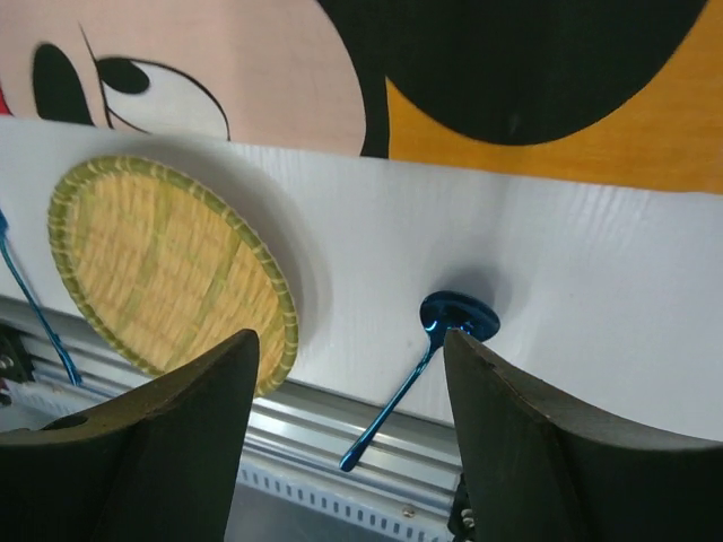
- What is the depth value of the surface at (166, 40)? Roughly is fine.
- 21 cm.
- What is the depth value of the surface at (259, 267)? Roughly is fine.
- 25 cm.
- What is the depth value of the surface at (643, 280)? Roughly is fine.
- 20 cm.
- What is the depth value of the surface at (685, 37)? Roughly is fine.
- 15 cm.
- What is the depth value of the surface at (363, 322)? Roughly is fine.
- 27 cm.
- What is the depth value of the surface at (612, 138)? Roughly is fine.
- 17 cm.
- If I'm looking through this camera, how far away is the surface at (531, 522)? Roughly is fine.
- 8 cm.
